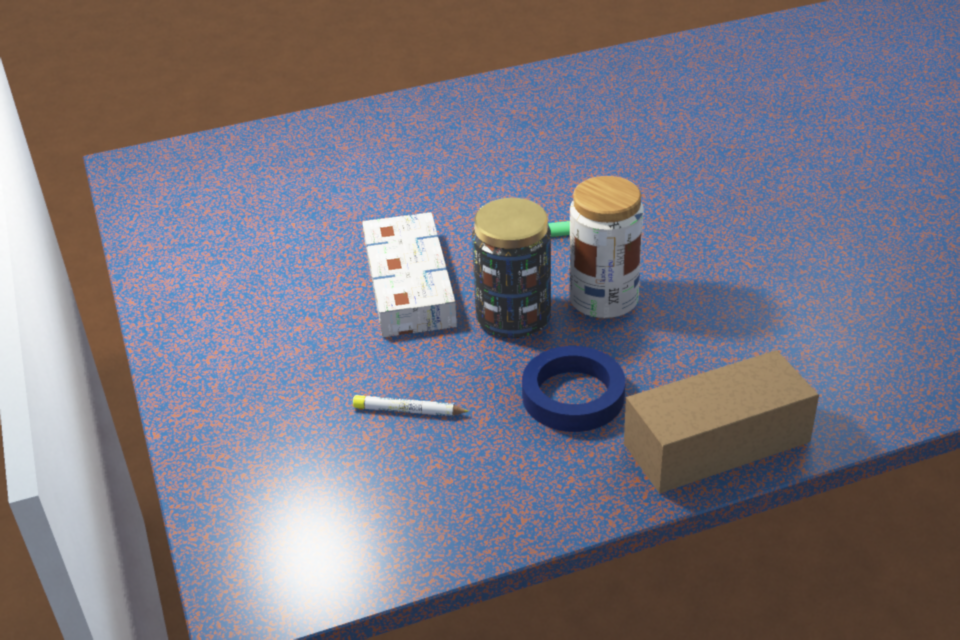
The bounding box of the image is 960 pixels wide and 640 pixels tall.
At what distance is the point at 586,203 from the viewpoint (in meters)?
1.320

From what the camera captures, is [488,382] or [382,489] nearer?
[382,489]

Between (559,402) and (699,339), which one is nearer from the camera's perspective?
(559,402)

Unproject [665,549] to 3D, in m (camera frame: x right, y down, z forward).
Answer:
(0.314, 0.388, 2.087)

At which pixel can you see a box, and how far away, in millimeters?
(719,420), 1173 millimeters

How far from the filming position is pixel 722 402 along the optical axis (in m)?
1.192

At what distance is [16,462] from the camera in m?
0.892

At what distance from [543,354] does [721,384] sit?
0.665 ft

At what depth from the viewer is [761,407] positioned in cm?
118.4

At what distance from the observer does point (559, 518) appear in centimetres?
117.1

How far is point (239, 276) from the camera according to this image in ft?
4.884

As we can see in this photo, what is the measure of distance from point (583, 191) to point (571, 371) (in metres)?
0.196

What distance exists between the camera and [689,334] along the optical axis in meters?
1.374

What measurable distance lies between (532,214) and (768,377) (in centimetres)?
30.4

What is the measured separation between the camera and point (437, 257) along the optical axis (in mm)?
1440

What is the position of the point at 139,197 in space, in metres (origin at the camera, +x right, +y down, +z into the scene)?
(-0.451, -0.162, 1.633)

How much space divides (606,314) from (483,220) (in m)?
0.185

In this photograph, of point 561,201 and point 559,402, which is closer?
point 559,402
